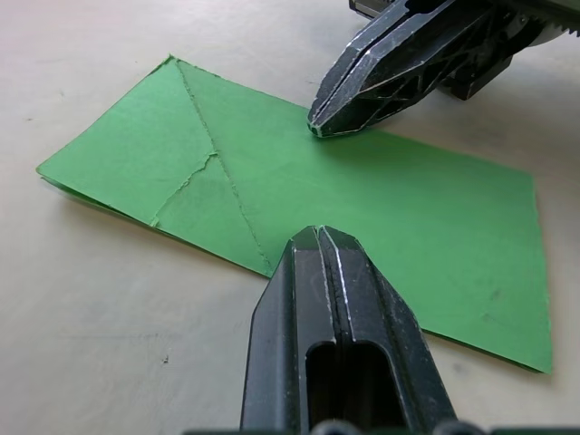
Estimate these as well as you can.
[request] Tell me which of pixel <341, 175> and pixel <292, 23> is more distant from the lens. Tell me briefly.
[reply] Pixel <292, 23> is deeper.
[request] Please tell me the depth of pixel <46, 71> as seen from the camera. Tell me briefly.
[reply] It's about 13.4 centimeters away.
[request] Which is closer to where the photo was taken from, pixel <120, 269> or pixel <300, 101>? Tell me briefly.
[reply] Pixel <120, 269> is the nearer one.
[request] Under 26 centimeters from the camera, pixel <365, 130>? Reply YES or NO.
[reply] YES
